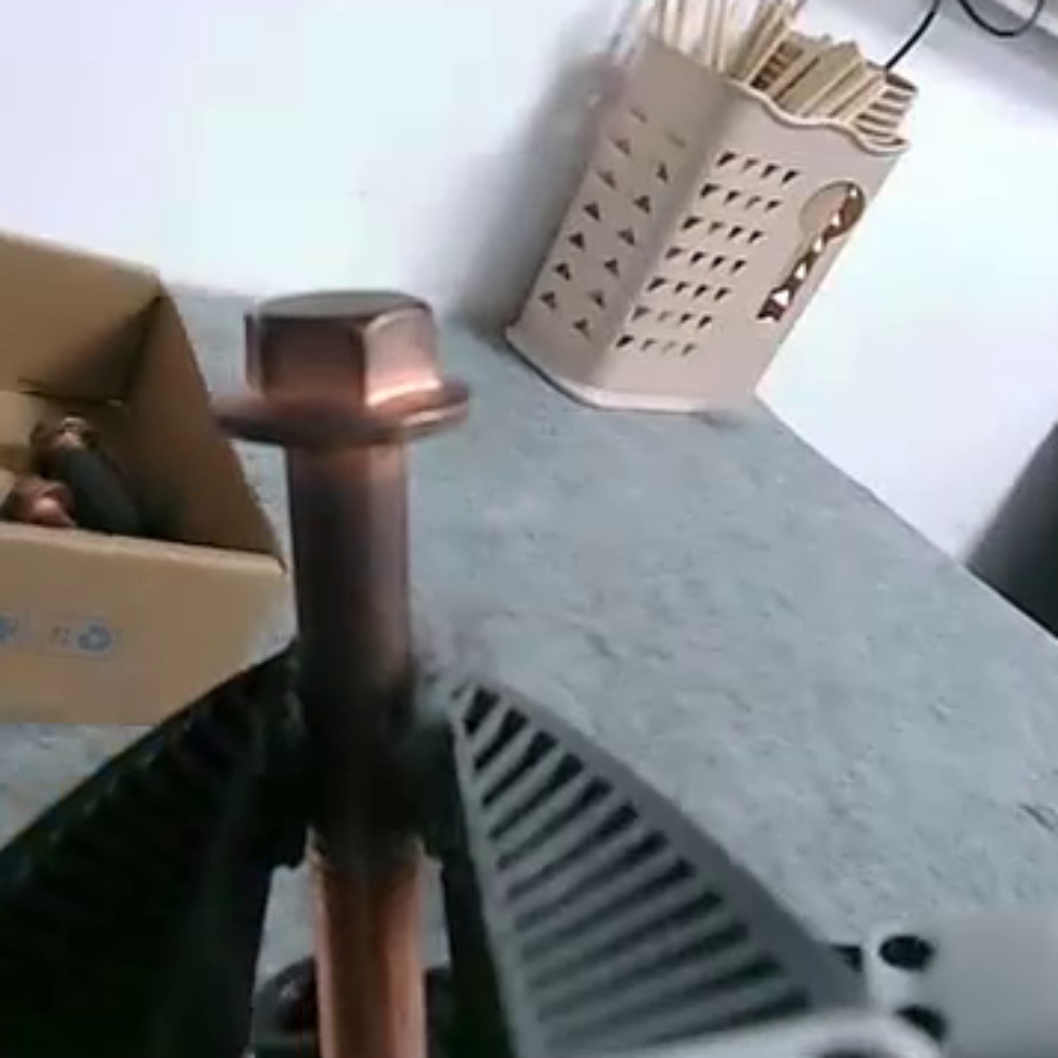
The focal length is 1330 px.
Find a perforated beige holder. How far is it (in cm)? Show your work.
Location: (706, 235)
Edge pixels: (631, 405), (767, 102)
Apparent span = √((767 - 631)² + (405 - 102)²) = 332 px
Actual span ≈ 15.2 cm
Distance from the camera = focal length × actual span / apparent span = 1330 × 15.2 / 332 = 60.9 cm
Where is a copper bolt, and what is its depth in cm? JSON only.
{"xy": [342, 724], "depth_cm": 11.4}
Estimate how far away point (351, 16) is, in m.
0.53
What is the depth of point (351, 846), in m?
0.12
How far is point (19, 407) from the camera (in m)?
0.42
